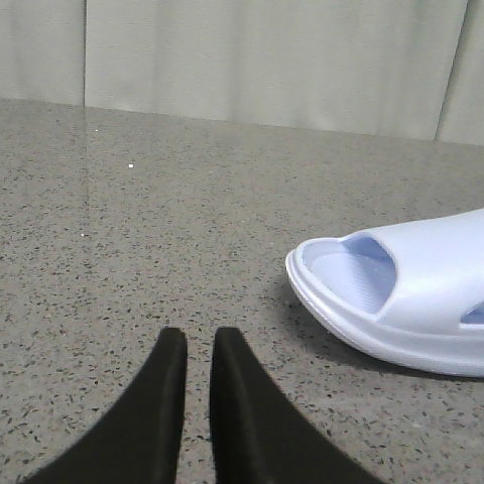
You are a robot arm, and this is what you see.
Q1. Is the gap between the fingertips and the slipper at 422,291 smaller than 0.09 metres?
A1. no

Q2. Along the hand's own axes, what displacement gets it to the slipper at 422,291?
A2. right: 0.101 metres, down: 0.037 metres, forward: 0.101 metres

